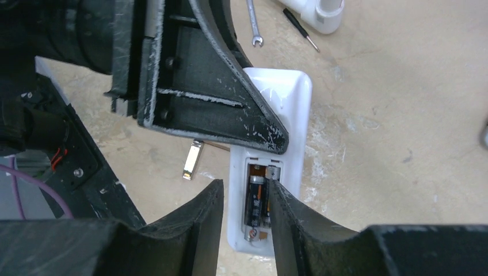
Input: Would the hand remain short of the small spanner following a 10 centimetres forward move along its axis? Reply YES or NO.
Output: YES.
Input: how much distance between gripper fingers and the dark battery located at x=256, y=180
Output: 1.6 centimetres.
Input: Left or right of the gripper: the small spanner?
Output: Right.
